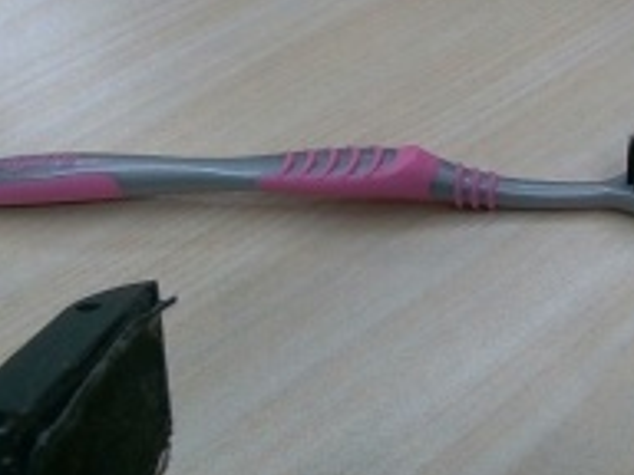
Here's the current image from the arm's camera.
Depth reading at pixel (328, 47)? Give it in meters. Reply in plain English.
The distance between the lens and pixel (328, 47) is 0.190 metres.
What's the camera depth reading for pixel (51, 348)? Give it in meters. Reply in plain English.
The depth of pixel (51, 348) is 0.080 metres.
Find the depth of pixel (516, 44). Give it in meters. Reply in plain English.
The camera's distance to pixel (516, 44) comes out to 0.180 metres.
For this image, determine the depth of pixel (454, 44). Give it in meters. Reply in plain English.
Along the camera's viewing axis, pixel (454, 44) is 0.184 metres out.
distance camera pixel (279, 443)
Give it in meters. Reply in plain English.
The range from the camera to pixel (279, 443) is 0.133 metres.
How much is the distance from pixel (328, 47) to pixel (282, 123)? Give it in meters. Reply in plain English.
The Euclidean distance from pixel (328, 47) to pixel (282, 123) measures 0.028 metres.
